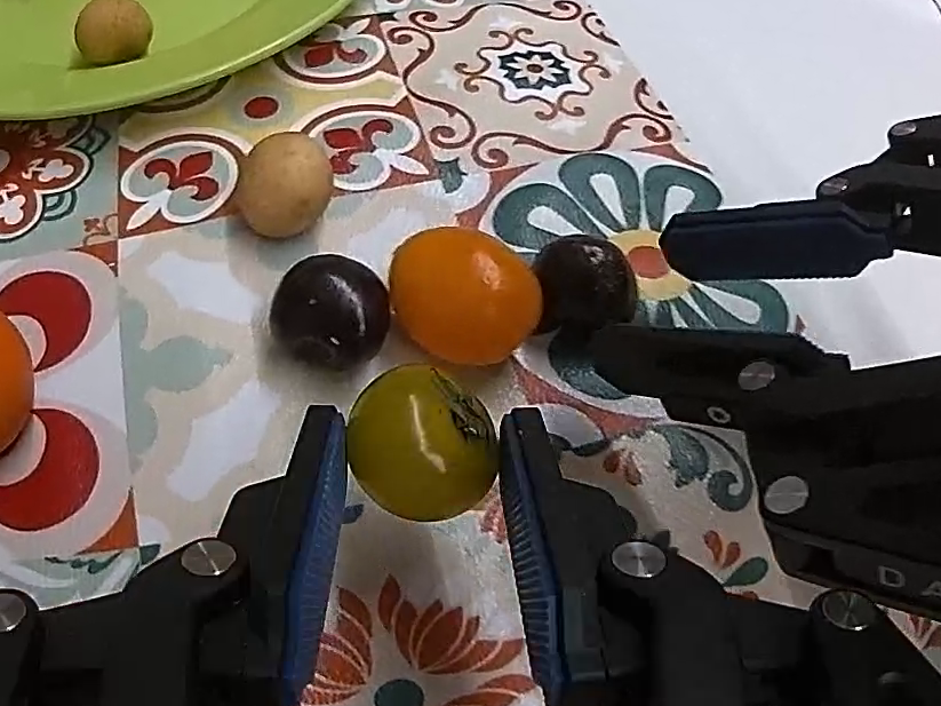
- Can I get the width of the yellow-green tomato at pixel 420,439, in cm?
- The yellow-green tomato at pixel 420,439: about 2.8 cm.
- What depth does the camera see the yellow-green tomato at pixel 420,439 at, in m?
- Maybe 0.116 m.
